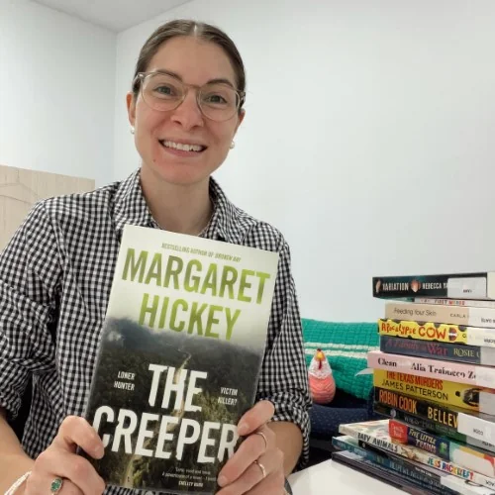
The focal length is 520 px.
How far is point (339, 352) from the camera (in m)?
1.914
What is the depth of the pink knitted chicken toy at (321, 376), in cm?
173.3
